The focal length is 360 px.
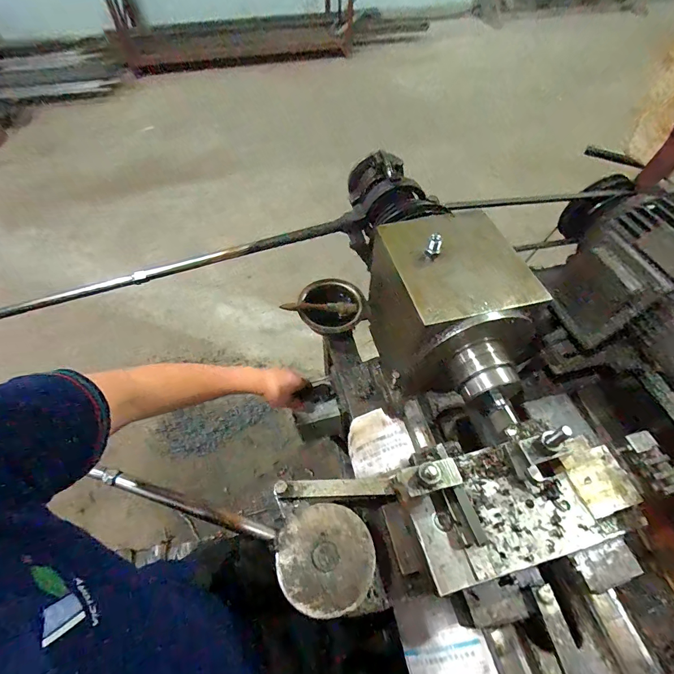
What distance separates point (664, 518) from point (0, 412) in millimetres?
735

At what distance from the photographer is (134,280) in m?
0.587

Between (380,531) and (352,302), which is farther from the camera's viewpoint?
(352,302)

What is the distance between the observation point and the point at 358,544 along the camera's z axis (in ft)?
1.227

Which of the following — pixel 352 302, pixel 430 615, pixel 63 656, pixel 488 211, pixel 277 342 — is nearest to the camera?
pixel 63 656

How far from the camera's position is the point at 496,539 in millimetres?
353

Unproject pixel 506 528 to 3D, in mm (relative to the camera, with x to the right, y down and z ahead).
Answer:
(168, 190, 359)

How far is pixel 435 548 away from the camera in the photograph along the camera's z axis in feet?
1.145

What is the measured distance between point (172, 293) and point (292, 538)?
157.6cm

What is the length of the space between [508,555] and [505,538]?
1.4 cm

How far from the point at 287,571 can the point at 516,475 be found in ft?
0.846

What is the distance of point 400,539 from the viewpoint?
1.276ft

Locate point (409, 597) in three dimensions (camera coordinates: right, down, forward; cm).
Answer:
(7.4, 26.6, 36.9)

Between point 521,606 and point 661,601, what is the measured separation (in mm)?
270

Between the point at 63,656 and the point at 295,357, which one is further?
the point at 295,357

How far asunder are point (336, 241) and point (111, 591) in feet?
4.530

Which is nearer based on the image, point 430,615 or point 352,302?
point 430,615

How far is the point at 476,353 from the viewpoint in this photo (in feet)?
1.353

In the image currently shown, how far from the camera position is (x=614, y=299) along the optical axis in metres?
0.496

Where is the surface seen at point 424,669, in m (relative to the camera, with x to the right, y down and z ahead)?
(0.106, 0.403, 0.439)

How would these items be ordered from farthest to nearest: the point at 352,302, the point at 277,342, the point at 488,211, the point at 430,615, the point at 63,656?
the point at 277,342 > the point at 488,211 > the point at 352,302 > the point at 430,615 > the point at 63,656

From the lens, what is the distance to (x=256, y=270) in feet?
5.495

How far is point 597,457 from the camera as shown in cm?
43.5
